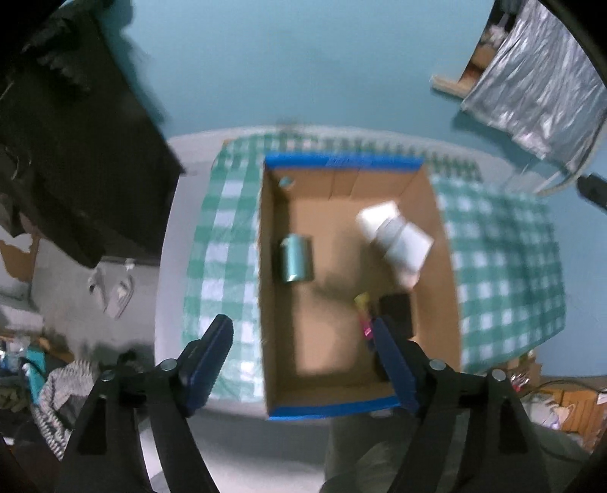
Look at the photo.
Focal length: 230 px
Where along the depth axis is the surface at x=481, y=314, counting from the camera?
315 mm
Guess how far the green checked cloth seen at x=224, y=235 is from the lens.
351 mm
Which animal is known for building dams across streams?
The beaver
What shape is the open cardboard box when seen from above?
Roughly rectangular
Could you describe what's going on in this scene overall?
A camera looks down at an open cardboard box holding a few small items, including a shiny teal cylinder and a white object. The box sits on a checked cloth against a light blue wall, with dark gripper fingers reaching in from the bottom. Around it are a dark hanging covering, a silvery sheet and some clutter on the floor.
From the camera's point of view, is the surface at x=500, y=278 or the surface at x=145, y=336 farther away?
The surface at x=145, y=336
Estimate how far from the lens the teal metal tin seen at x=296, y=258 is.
303 mm
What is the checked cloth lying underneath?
The checked cloth is under an open cardboard box.
